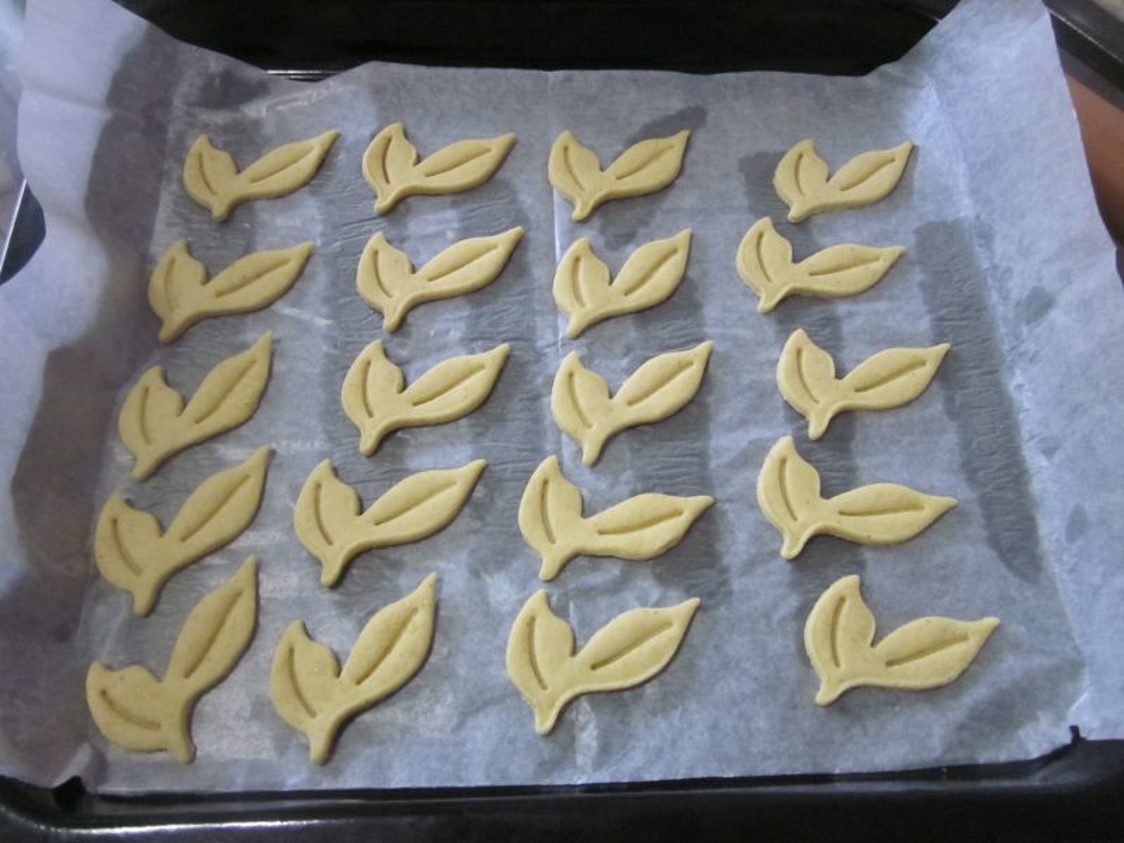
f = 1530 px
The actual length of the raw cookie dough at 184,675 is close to 8 cm.
